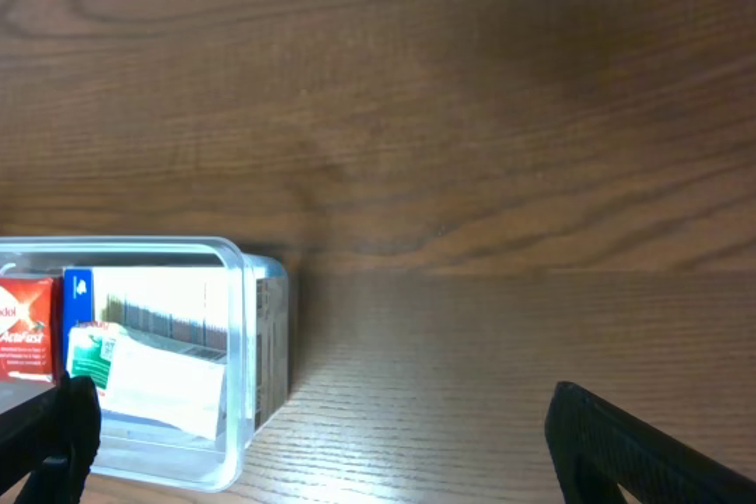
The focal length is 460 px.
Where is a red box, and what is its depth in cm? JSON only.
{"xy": [23, 298], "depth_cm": 32.8}
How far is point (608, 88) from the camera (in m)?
0.27
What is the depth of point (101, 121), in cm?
38.2
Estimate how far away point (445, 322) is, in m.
0.29
